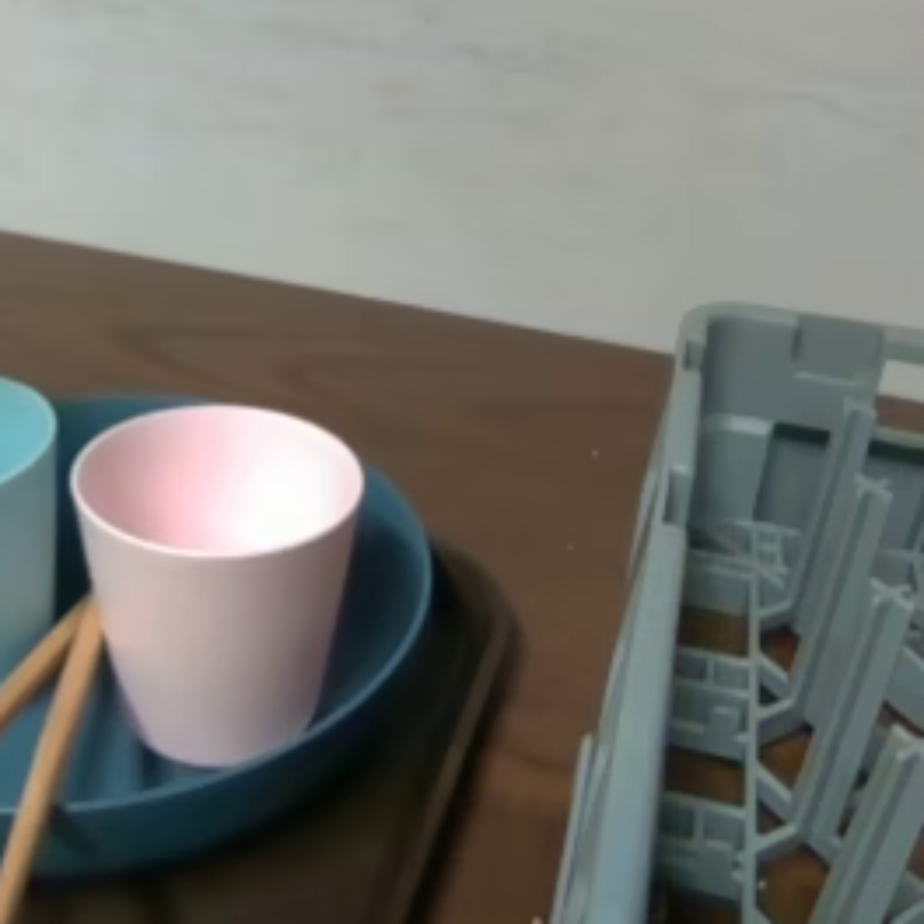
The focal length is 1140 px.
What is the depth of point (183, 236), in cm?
66.0
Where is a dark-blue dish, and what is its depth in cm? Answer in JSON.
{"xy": [148, 810], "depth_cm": 26.6}
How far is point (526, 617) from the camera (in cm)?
39.9
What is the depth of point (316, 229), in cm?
63.2
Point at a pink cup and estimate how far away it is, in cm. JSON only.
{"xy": [218, 484], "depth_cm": 32.7}
